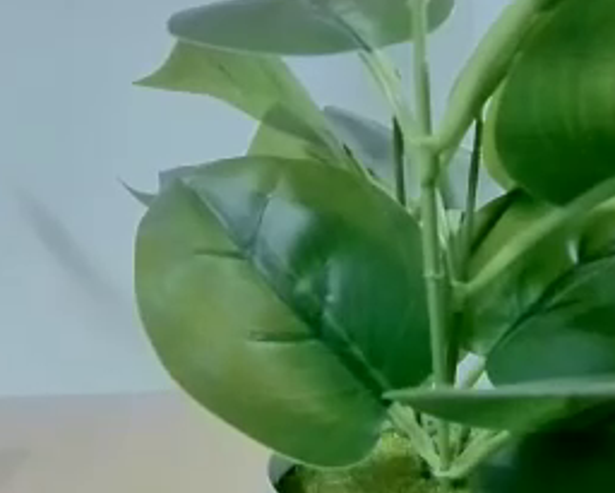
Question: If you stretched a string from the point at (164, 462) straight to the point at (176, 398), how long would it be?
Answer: about 30.3 centimetres

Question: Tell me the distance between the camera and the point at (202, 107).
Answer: about 82.1 centimetres

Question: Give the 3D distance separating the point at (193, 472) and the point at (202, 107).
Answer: about 72.3 centimetres

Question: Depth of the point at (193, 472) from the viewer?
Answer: about 30.2 centimetres

